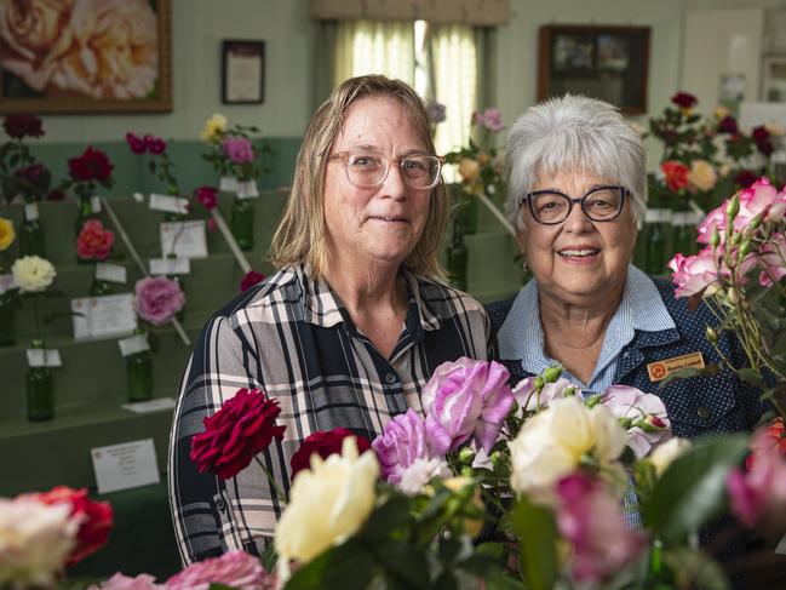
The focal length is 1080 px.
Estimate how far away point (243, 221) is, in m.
3.818
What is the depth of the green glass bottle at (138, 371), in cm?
318.4
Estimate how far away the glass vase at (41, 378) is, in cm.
294.3
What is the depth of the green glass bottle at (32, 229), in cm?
328.3
